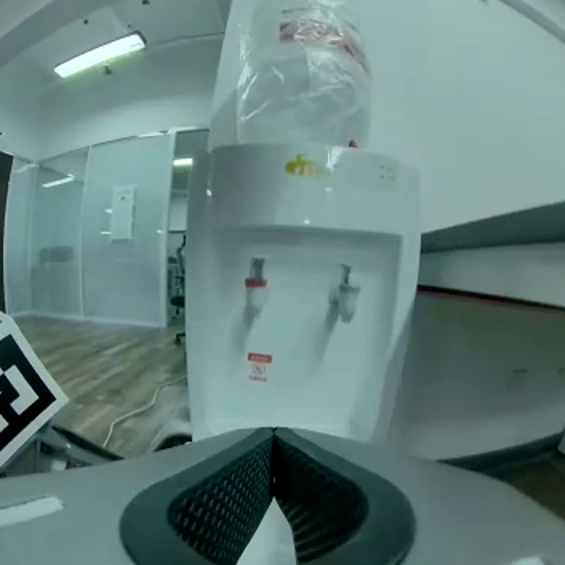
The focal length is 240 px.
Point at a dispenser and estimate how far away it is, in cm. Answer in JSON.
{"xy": [300, 292], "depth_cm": 31.1}
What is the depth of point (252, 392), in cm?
33.9
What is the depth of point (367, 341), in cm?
31.1
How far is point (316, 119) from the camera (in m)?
0.31
